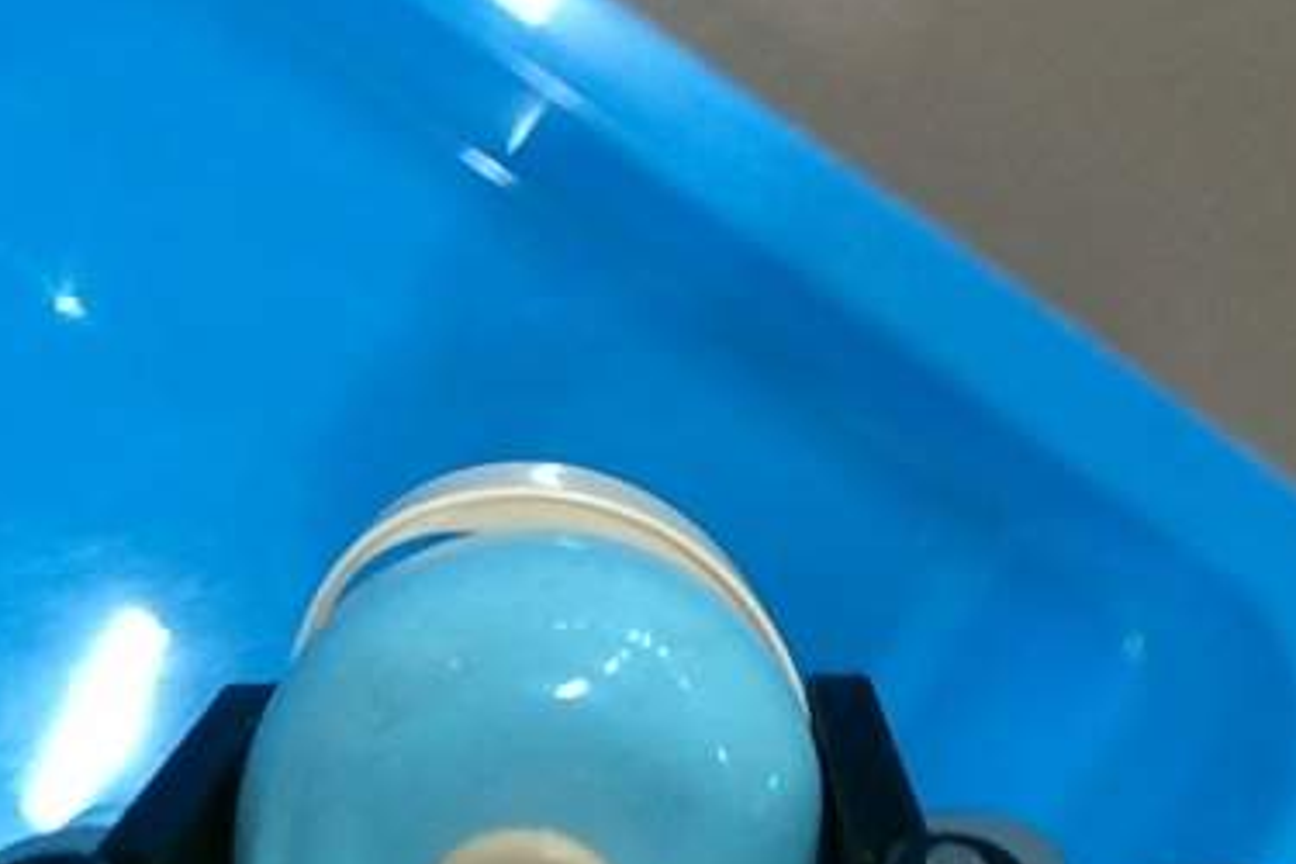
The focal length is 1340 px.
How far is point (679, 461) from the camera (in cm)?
19.3
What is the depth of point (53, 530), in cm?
19.2
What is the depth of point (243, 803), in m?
0.128
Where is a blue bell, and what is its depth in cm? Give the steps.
Location: (527, 806)
Endpoints: (247, 767), (820, 767)
Apparent size = 820 - 247 = 573 px
Physical size ≈ 5.5 cm
Distance from the camera = focal length · physical size / apparent size = 1340 · 5.5 / 573 = 12.9 cm
